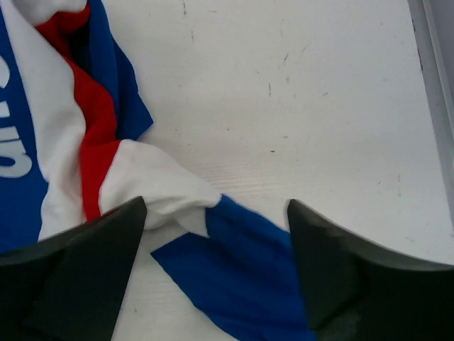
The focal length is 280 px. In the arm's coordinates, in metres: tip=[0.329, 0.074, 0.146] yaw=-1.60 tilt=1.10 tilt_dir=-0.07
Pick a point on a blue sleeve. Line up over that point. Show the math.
Blue sleeve: pixel (245, 285)
Going straight down, the gripper lands at: (211, 216)
Error right in the image: about 0.033 m
Error up in the image: about -0.061 m
Image right, in the arm's axes = (cos(yaw), sin(yaw)) = (cos(-1.60), sin(-1.60)) = (-0.029, -1.000)
Image up, in the arm's axes = (-sin(yaw), cos(yaw)) = (1.000, -0.029)
Move = error right * image right + error up * image up = 0.033 * (-0.029, -1.000) + (-0.061) * (1.000, -0.029) = (-0.062, -0.031) m
New position = tip + move = (0.329, 0.074) + (-0.062, -0.031) = (0.267, 0.043) m
Distance to move = sqrt((-0.062)^2 + (-0.031)^2) = 0.069 m
Lined up already (within 0.02 m)? 0.069 >= 0.02, so no
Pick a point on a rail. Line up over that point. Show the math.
Rail: pixel (433, 99)
Going straight down, the gripper lands at: (211, 216)
Error right in the image: about 0.269 m
Error up in the image: about 0.147 m
Image right, in the arm's axes = (cos(yaw), sin(yaw)) = (cos(-1.60), sin(-1.60)) = (-0.029, -1.000)
Image up, in the arm's axes = (-sin(yaw), cos(yaw)) = (1.000, -0.029)
Move = error right * image right + error up * image up = 0.269 * (-0.029, -1.000) + 0.147 * (1.000, -0.029) = (0.139, -0.273) m
New position = tip + move = (0.329, 0.074) + (0.139, -0.273) = (0.468, -0.199) m
Distance to move = sqrt(0.139^2 + (-0.273)^2) = 0.306 m
Lined up already (within 0.02 m)? 0.306 >= 0.02, so no
